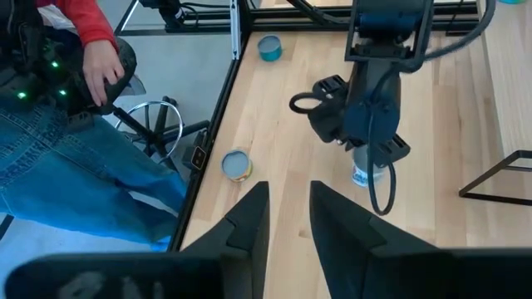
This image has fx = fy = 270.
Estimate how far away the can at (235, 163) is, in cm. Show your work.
True span ≈ 7.1 cm
Endpoints: (226, 154), (248, 176)
Span in the image = √((248 − 226)² + (176 − 154)²) = 31 px
Depth = focal length × true span ÷ span in the image = 270 × 7.1 ÷ 31 = 61.8 cm
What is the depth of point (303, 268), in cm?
48.8
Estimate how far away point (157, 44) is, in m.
2.155
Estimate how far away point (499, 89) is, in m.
0.401
